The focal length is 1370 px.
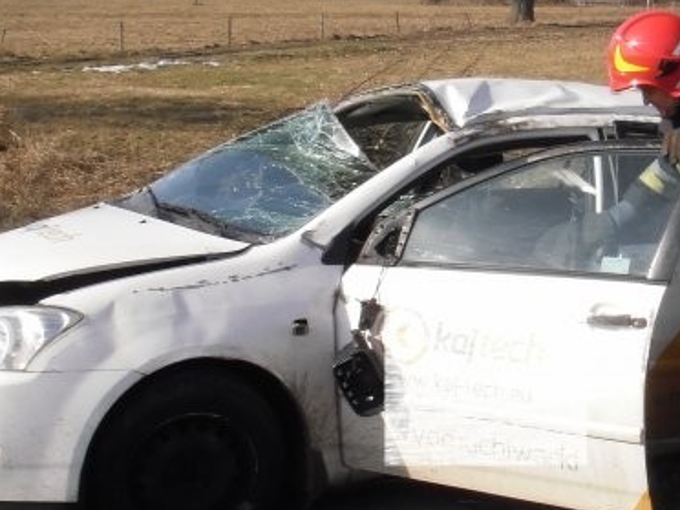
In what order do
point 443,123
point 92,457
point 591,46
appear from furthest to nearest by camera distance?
point 591,46 → point 443,123 → point 92,457

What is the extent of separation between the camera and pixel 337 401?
15.4ft

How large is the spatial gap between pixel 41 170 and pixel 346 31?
37.5 metres

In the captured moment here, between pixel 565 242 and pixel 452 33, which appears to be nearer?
pixel 565 242

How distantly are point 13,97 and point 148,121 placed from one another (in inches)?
248

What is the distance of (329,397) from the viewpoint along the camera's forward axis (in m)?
4.68

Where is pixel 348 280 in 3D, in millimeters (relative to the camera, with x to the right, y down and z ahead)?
(30, 88, 4764)

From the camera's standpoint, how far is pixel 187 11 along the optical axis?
72.0 metres

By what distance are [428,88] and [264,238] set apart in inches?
40.9

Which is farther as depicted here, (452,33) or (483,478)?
(452,33)

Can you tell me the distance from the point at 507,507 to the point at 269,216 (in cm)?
140

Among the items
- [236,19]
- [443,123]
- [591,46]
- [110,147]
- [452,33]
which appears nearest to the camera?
[443,123]

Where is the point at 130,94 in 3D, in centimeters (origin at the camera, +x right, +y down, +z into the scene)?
(-378, -294, 2559)

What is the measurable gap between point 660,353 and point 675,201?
0.53 m

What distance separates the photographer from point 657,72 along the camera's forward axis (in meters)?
4.27

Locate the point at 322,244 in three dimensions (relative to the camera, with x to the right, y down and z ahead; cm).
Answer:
(-6, -4, 482)

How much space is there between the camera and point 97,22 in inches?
2338

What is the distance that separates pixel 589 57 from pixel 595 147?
98.5 ft

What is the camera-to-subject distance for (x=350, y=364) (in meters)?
4.67

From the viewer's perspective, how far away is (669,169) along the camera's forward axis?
15.3 feet

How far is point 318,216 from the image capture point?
494 centimetres

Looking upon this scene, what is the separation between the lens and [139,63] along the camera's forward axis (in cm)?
3523
